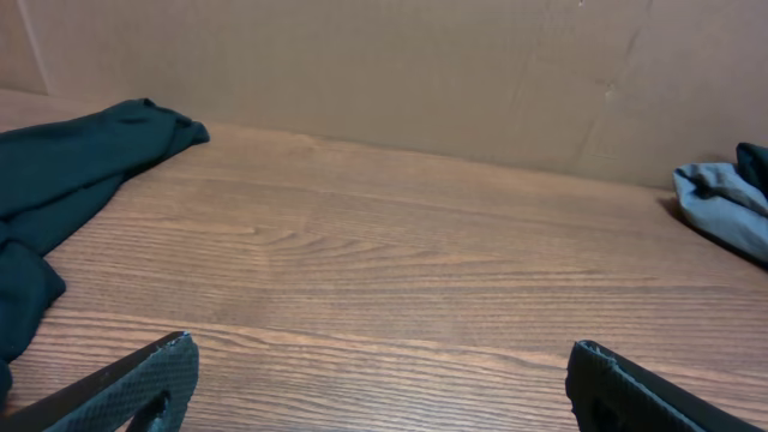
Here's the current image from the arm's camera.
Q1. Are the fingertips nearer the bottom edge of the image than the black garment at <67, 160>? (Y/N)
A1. Y

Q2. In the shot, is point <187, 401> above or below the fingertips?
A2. below

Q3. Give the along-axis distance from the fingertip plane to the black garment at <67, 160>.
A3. ~0.294 m

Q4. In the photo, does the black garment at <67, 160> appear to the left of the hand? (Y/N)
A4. Y

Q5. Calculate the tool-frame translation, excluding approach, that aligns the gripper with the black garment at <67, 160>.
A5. 0.313 m left and 0.045 m down

